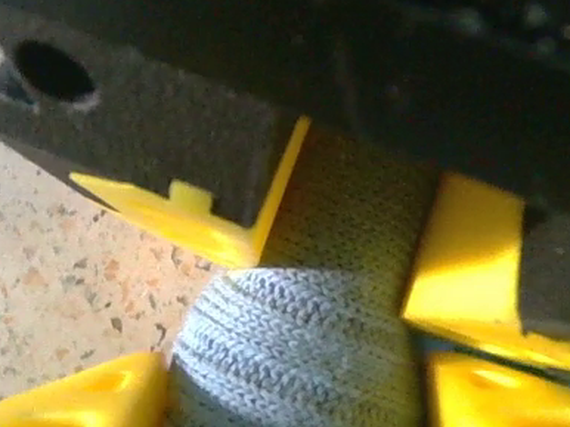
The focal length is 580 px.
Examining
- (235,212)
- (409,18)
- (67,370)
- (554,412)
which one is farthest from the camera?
(67,370)

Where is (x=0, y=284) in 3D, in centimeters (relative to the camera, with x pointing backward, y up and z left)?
(-11.4, -1.4, 5.6)

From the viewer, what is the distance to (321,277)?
0.272ft

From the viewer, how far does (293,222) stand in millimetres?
80

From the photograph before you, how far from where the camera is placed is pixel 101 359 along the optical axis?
0.115 meters

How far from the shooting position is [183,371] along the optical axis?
0.282 feet

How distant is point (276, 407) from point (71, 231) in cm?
6.4

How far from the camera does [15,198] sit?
0.388 feet

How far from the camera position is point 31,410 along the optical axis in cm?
7.5

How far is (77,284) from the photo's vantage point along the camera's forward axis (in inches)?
4.63

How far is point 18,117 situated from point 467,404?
6.1 centimetres

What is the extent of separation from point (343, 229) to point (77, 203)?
6.5 cm

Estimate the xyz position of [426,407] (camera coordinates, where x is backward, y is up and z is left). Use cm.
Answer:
(-8.1, -2.6, -1.9)

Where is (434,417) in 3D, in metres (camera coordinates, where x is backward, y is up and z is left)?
(-0.079, -0.027, -0.020)

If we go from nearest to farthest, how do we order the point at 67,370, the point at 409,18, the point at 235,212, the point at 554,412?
the point at 409,18 → the point at 235,212 → the point at 554,412 → the point at 67,370

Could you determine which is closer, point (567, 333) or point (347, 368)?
point (567, 333)

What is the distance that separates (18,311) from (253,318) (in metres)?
0.057

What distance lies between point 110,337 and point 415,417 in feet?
0.211

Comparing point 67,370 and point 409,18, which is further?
point 67,370

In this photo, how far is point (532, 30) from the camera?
0.066 feet

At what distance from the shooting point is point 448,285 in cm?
6.5

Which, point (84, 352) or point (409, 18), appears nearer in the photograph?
point (409, 18)
